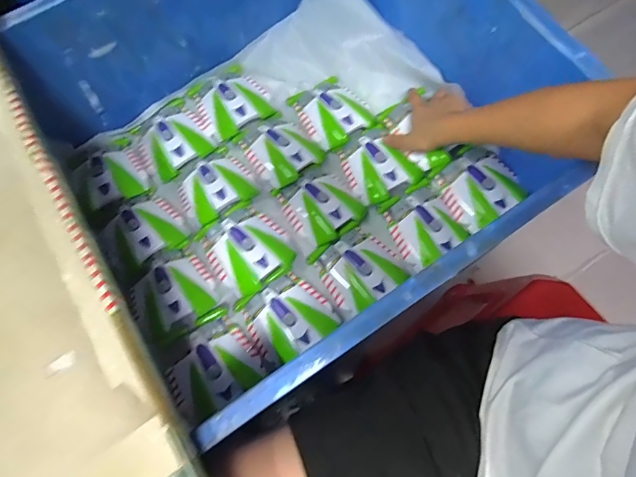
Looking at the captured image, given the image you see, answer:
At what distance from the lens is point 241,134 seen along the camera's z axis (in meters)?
0.619

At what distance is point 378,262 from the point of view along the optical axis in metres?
0.546

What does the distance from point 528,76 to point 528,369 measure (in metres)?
0.321

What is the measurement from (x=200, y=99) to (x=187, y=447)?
0.512m

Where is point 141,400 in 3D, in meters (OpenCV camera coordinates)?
(-0.119, 0.109, 0.284)

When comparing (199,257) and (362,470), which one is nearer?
(362,470)

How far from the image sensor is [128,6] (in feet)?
2.272

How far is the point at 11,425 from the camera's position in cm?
28.2

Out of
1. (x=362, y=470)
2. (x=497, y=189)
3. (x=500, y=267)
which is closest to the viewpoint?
(x=362, y=470)

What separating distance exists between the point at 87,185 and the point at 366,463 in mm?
503

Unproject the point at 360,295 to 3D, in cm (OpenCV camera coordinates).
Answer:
(5.7, 7.6, 53.9)

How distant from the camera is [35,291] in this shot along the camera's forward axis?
0.309 meters

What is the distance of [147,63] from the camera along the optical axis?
66.4cm

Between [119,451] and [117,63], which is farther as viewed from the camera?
[117,63]

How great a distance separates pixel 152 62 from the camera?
66.1 centimetres

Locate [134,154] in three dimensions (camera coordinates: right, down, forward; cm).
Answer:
(-27.1, -12.5, 62.4)

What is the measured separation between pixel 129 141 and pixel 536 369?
0.618 m

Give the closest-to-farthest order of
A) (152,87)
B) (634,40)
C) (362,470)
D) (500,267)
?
(362,470) < (152,87) < (500,267) < (634,40)

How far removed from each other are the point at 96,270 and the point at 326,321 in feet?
0.941

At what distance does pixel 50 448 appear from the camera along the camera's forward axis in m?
0.277

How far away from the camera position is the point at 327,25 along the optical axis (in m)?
0.628

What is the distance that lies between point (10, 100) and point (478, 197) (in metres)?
0.521
